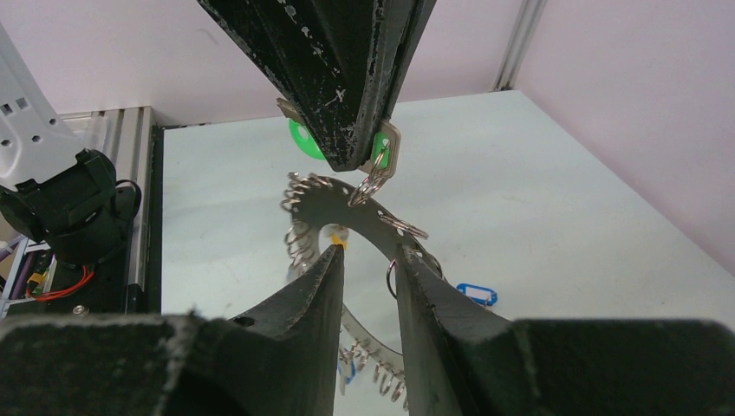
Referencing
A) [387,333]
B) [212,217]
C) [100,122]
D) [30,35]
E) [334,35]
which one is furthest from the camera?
[100,122]

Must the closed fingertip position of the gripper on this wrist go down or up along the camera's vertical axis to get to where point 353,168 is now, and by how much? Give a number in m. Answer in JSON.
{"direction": "up", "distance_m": 0.031}

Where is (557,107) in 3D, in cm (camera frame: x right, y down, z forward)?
(36.9, -20.2, 73.0)

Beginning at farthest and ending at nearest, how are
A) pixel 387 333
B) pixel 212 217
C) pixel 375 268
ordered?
pixel 212 217 > pixel 375 268 > pixel 387 333

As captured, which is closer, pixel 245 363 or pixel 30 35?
pixel 245 363

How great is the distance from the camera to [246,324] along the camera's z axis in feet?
0.23

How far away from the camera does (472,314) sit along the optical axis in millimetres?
79

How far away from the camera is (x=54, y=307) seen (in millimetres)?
379

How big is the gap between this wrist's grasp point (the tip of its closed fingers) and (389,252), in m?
0.01

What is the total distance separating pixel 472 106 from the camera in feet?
2.43

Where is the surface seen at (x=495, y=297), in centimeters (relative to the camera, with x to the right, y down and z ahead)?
(14.7, 10.4, 43.9)

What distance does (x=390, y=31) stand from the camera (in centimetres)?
9.1

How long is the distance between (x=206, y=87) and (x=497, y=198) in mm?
529

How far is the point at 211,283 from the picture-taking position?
0.42 metres

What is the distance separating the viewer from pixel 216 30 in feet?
1.94

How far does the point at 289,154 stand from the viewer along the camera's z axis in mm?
591

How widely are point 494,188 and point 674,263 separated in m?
0.26

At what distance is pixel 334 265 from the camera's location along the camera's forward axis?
11.8cm

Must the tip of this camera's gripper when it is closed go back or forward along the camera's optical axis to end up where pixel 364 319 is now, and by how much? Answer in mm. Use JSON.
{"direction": "forward", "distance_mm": 261}

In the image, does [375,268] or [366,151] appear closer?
[366,151]

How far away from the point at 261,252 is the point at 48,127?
0.23 metres

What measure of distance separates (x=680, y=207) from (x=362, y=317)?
50.6cm

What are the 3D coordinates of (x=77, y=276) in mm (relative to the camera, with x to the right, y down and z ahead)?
(-320, 73, 402)

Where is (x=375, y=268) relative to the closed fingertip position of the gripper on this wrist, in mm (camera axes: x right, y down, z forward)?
(7, 55, 309)

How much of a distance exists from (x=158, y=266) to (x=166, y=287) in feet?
0.13

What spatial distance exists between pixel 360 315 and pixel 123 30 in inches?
21.45

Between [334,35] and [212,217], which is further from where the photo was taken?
[212,217]
